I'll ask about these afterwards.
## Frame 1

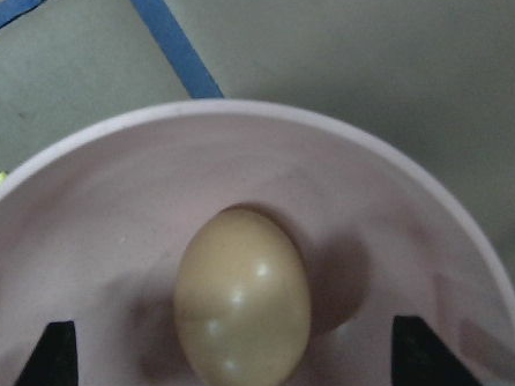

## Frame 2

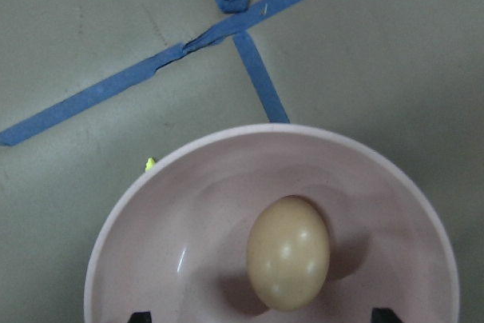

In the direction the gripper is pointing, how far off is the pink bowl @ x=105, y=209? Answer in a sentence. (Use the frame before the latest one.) The remaining forward travel before the fingers are even with the pink bowl @ x=105, y=209 is 13 mm.
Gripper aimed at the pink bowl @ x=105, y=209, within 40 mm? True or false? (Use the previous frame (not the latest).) False
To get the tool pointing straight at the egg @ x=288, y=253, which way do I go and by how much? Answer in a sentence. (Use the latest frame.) In the plane normal to the approach direction, the tool must move to align with the egg @ x=288, y=253 by 15 mm right and 26 mm up.
